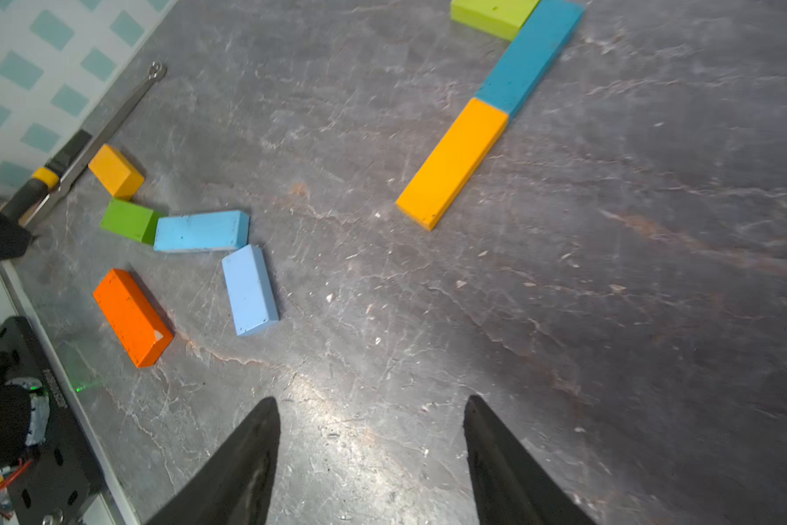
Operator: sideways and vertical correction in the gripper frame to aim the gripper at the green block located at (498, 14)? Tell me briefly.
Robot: You'd move 9.3 cm right and 13.8 cm up.
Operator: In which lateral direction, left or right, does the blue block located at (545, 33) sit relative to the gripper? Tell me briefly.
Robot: Right, judging by the image.
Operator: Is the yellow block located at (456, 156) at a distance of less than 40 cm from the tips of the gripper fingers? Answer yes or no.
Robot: yes
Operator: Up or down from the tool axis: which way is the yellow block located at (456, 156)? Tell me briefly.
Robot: Shift up.
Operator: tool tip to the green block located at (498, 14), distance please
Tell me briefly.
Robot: Something like 26.8 cm.
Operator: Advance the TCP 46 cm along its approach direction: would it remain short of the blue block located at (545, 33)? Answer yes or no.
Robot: no
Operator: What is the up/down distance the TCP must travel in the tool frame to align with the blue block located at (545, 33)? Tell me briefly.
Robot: A correction of 12.4 cm up.
